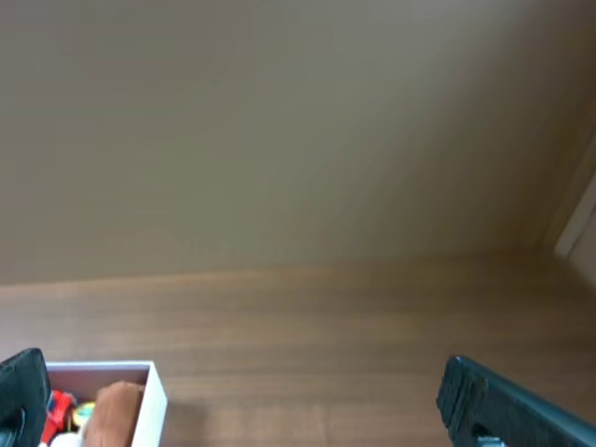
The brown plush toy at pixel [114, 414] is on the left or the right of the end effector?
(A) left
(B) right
(A) left
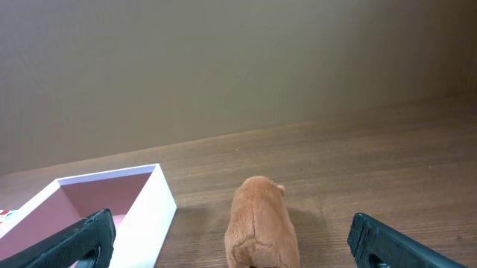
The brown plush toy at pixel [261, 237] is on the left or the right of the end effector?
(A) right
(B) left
(A) right
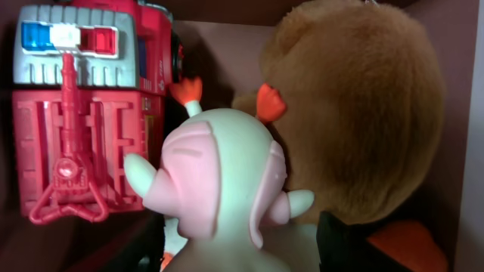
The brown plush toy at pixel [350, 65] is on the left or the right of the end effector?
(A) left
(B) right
(B) right
